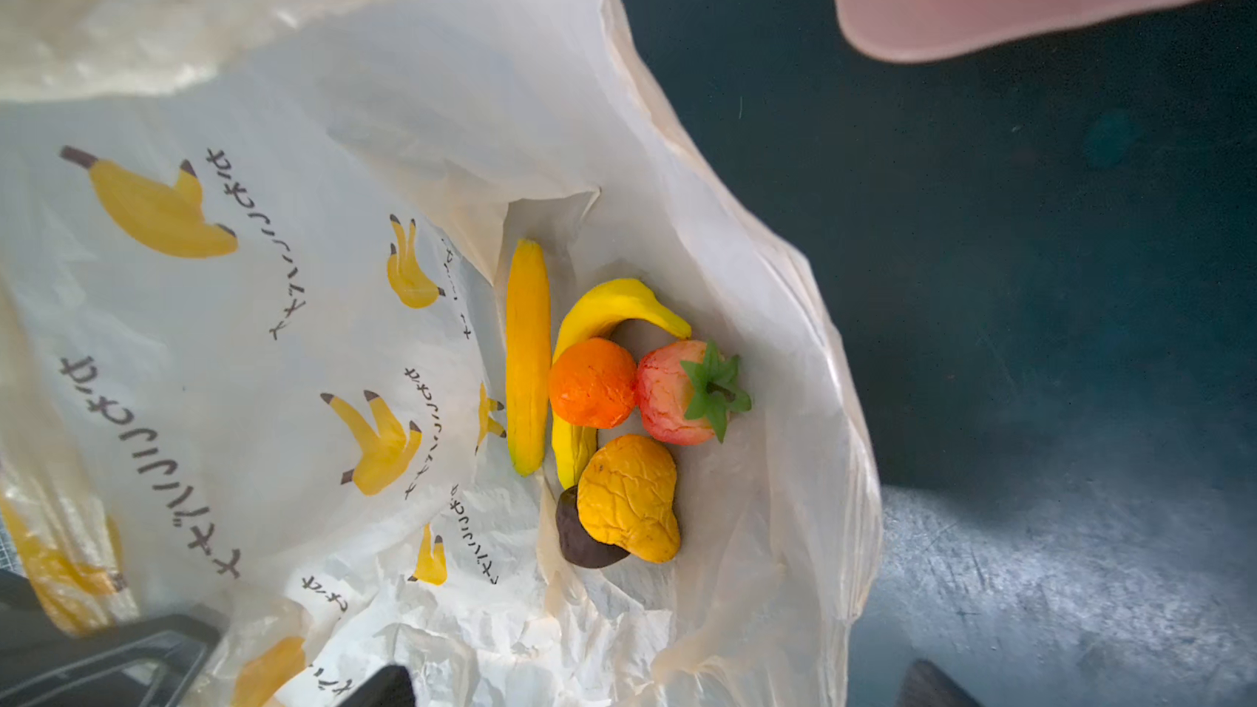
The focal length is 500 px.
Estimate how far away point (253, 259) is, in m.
0.21
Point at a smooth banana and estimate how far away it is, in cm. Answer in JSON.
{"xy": [526, 301], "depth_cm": 36.0}
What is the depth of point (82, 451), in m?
0.15
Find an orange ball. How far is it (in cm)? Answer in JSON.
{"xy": [595, 369], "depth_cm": 30.5}
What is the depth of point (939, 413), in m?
0.21
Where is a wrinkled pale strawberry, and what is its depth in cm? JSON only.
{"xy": [664, 384], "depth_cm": 25.9}
